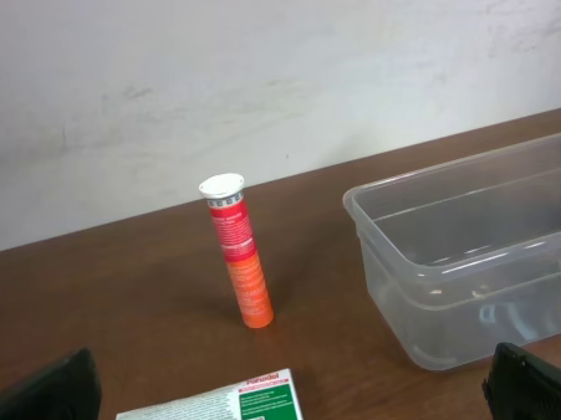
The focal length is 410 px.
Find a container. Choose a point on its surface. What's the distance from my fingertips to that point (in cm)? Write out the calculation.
Where the fingertips would meet: at (293, 367), depth ≈ 9.5 cm
Container: at (465, 235), depth ≈ 38.3 cm
Forward = object depth - fingertip depth = 38.3 - 9.5 = 28.8 cm
Right of the fingertips ≈ 16.1 cm
Down from the fingertips ≈ -2.3 cm
Total distance = sqrt(forward^2 + right^2 + down^2) = sqrt(28.8^2 + 16.1^2 + (-2.3)^2) = 33.1 cm
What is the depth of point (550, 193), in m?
0.384
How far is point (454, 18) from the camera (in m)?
0.602
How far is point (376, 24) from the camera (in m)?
0.581
